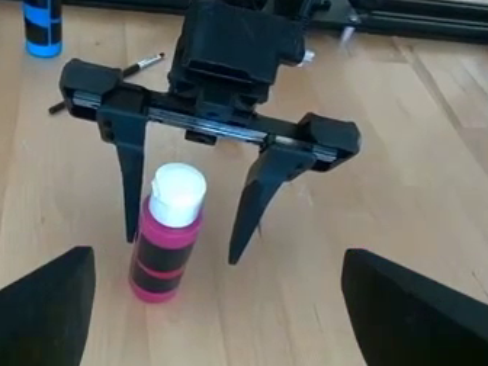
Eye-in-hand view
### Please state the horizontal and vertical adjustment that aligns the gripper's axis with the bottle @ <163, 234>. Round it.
Left 0.02 m, down 0.05 m

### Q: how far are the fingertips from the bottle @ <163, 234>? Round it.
Approx. 0.14 m

